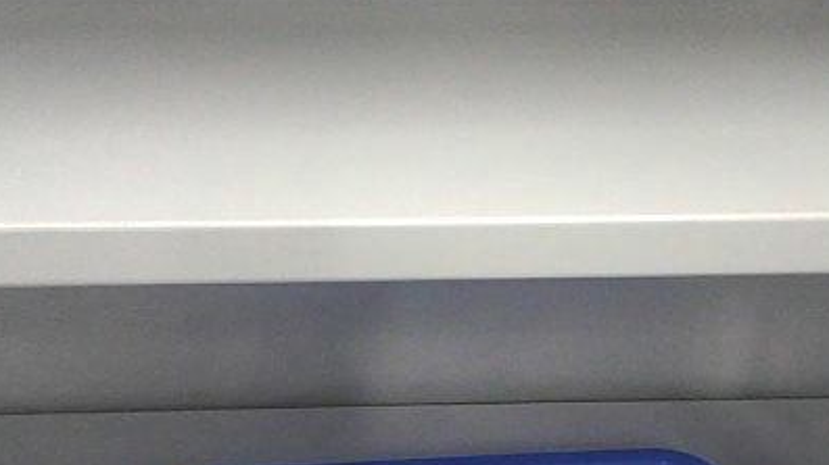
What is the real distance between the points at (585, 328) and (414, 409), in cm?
13.4
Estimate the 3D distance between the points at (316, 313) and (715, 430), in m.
0.285
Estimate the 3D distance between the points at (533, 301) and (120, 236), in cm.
45.0
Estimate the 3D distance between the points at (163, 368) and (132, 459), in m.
0.076
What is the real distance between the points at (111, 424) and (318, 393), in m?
0.143
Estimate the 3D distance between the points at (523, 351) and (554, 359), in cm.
2.4
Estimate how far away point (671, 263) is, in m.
0.300
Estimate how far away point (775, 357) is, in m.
0.740
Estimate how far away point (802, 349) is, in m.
0.740
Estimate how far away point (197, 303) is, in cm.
69.8
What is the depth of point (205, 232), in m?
0.291
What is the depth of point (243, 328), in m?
0.711
